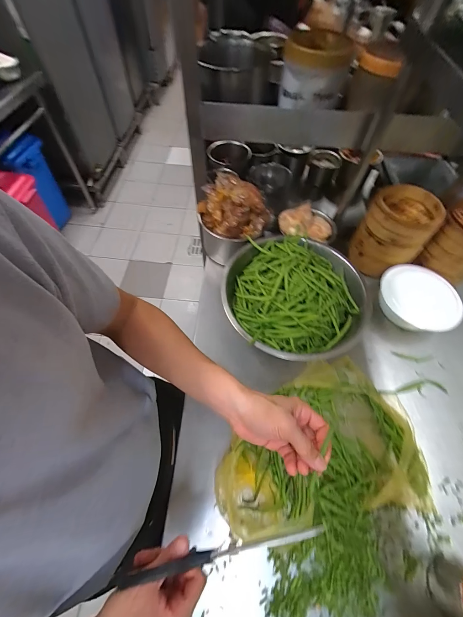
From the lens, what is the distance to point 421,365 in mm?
618

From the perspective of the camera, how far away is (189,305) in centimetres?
174.3

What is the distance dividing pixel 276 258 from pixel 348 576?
587 millimetres

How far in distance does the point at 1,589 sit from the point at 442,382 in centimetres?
78.7

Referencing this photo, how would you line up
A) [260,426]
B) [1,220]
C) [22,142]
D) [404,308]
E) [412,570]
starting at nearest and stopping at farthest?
[1,220] < [260,426] < [412,570] < [404,308] < [22,142]

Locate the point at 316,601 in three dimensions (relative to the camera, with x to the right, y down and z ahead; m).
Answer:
(0.135, 0.467, 0.405)

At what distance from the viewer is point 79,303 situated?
0.262 metres

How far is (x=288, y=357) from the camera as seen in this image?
49.3 cm

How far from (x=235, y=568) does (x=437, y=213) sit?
2.813ft

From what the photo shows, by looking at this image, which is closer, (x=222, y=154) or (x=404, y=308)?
(x=404, y=308)

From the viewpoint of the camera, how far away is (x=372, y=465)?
49.6 cm

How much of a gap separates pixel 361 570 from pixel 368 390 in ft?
1.005

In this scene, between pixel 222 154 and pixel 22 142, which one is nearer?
pixel 222 154

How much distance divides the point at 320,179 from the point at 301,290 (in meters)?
0.736

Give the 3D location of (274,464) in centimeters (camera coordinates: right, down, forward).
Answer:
(8.2, 29.7, 48.4)

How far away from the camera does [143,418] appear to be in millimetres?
383

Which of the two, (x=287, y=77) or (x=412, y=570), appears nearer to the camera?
(x=412, y=570)

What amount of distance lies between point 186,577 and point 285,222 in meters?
0.693

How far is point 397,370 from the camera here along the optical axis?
61.2 centimetres

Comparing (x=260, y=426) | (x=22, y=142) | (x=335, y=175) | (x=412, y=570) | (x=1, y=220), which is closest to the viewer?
(x=1, y=220)

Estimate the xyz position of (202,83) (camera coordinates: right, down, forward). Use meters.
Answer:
(-0.073, -0.574, 0.648)

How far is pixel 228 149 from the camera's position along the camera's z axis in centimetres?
105.6

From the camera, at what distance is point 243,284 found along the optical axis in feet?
2.001
